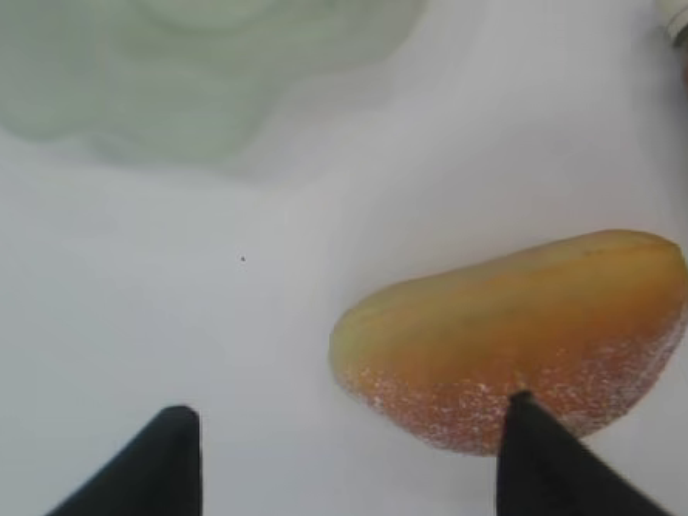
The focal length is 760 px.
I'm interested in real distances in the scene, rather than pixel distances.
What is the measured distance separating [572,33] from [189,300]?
7.09 inches

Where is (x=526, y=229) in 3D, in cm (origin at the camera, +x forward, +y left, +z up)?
(28.3, -6.8, 1.1)

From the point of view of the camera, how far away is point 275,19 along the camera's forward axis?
308 millimetres

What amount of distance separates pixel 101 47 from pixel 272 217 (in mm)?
101

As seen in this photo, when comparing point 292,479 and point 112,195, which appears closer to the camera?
point 292,479

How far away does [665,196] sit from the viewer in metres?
0.275

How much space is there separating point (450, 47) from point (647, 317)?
13.2 centimetres

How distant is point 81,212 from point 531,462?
0.261 metres

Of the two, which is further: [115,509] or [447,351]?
[447,351]

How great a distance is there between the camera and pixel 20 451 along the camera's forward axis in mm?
315

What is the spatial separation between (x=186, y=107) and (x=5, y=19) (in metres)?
0.074

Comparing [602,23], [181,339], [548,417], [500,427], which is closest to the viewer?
[548,417]

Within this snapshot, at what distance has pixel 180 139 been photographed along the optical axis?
31.3 cm

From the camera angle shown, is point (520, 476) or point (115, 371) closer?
point (520, 476)

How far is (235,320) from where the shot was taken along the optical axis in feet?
0.989

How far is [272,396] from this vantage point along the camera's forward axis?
29.6cm

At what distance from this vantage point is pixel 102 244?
0.316 m

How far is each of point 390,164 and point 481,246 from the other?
0.156ft

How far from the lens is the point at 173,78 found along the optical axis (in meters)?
0.315

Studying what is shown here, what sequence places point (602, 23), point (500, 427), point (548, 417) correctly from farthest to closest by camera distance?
point (602, 23), point (500, 427), point (548, 417)

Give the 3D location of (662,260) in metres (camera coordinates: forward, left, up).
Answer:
(0.228, -0.094, -0.001)

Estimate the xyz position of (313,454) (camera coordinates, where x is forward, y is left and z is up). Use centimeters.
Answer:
(29.1, 1.2, -7.5)

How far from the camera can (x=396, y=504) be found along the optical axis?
283 millimetres
